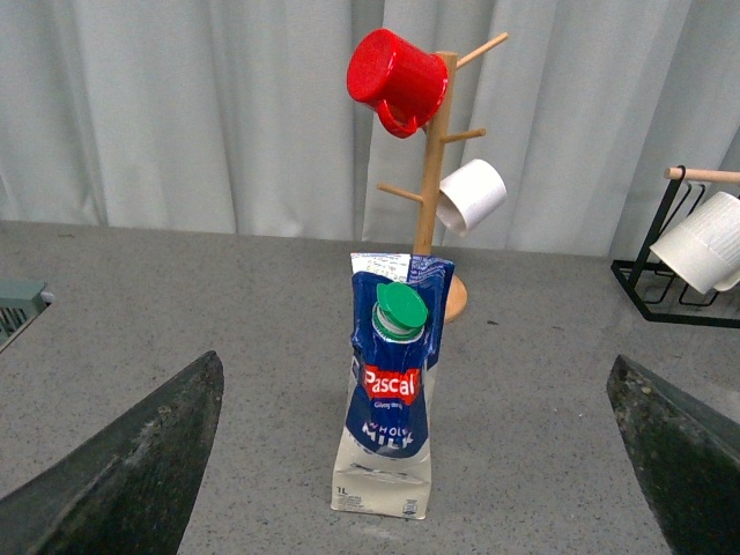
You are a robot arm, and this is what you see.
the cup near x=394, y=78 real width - 93 mm
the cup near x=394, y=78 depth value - 399 mm
